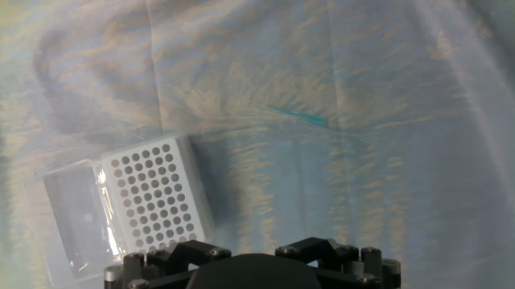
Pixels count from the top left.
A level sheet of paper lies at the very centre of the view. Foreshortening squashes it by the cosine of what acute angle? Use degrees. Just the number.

1

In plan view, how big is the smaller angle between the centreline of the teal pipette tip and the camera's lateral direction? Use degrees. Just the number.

18

